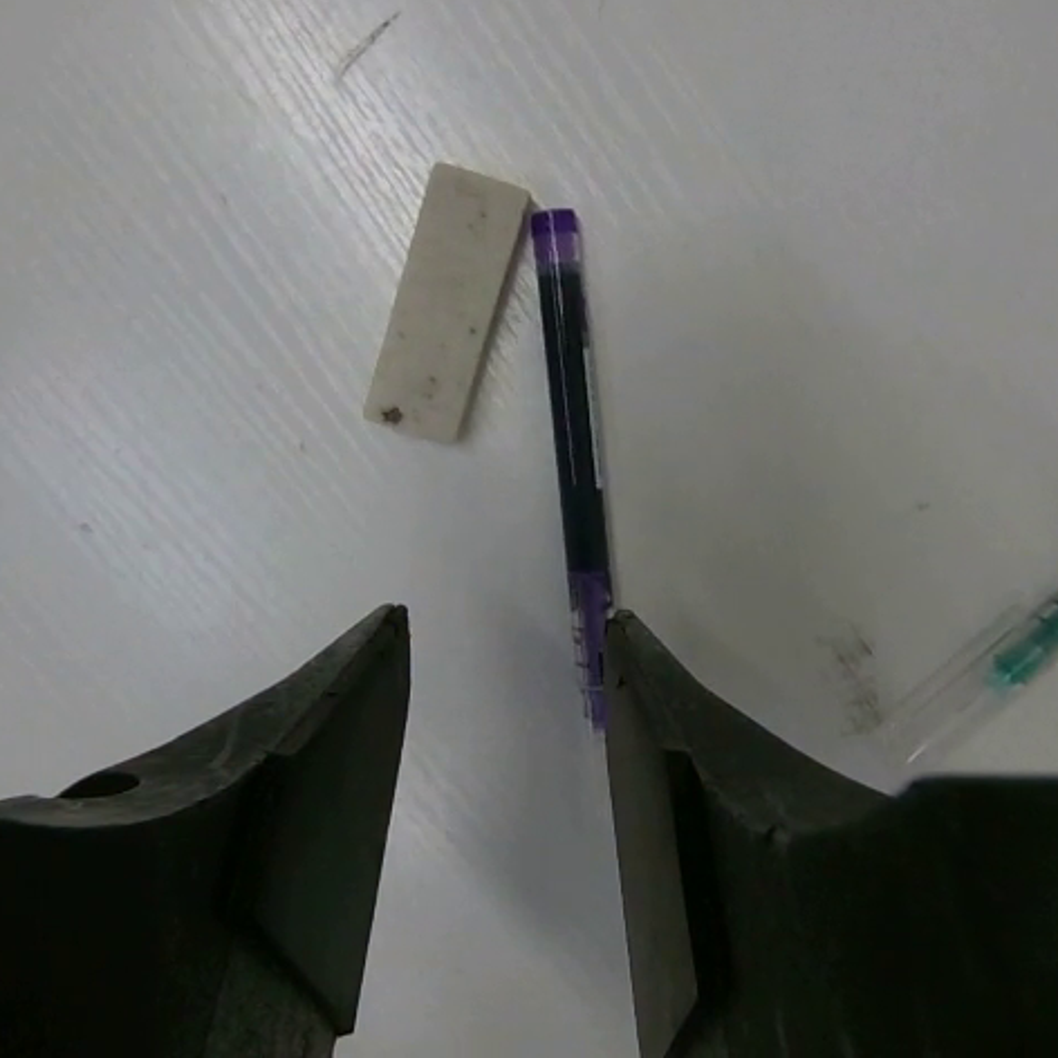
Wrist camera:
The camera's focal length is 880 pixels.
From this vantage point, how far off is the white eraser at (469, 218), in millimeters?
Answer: approx. 176 mm
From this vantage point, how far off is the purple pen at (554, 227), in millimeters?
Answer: approx. 181 mm
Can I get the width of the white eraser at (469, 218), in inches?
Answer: approx. 0.8 in
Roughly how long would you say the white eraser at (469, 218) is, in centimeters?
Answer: approx. 5.3 cm
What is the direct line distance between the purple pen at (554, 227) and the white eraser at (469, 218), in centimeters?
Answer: approx. 1.8 cm
